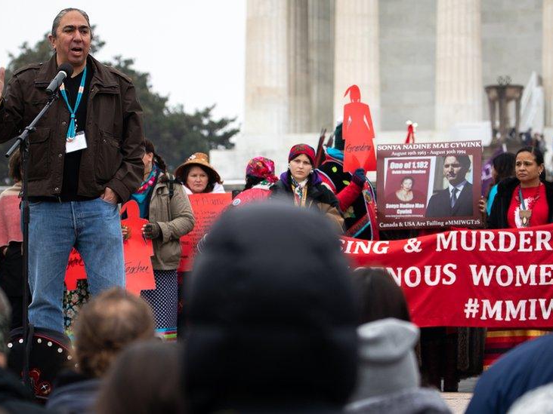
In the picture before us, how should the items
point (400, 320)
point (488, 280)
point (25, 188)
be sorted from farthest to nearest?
point (488, 280), point (25, 188), point (400, 320)

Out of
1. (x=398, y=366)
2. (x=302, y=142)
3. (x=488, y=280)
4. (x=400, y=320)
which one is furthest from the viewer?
(x=302, y=142)

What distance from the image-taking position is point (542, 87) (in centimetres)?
4973

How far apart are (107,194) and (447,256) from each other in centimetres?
387

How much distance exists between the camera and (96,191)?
9.97 meters

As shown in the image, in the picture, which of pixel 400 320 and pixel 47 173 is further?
pixel 47 173

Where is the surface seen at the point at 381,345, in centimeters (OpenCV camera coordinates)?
(33, 44, 462)

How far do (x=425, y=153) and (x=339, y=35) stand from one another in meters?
37.0

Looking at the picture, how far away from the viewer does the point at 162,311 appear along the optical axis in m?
14.0

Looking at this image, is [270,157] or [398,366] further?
[270,157]

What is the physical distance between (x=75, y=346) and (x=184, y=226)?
8.75m

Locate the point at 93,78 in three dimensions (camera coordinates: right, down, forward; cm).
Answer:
(-127, -89, 1008)

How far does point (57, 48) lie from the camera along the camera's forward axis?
10042 millimetres

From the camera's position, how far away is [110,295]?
5.30m

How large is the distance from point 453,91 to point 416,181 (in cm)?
3501

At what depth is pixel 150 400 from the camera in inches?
159

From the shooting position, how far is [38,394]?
8.68m

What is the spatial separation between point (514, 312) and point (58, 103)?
470 cm

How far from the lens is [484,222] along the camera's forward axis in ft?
48.2

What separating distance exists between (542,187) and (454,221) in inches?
43.4

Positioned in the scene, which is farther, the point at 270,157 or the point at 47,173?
the point at 270,157

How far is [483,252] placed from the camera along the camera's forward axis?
12.7 meters

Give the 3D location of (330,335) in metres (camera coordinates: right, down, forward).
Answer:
(0.12, 0.29, 3.23)
